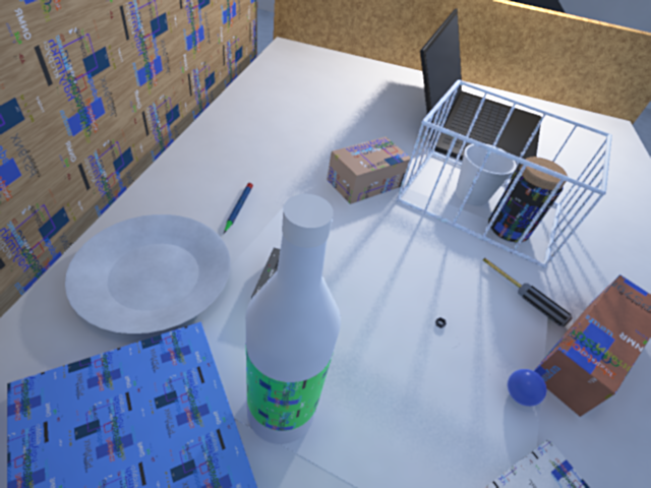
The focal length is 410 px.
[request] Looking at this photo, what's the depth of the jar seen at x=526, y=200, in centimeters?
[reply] 64.1
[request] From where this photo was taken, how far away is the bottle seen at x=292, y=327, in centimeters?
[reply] 28.9
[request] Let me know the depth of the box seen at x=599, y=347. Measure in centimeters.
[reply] 49.2
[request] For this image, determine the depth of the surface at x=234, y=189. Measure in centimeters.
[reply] 70.6
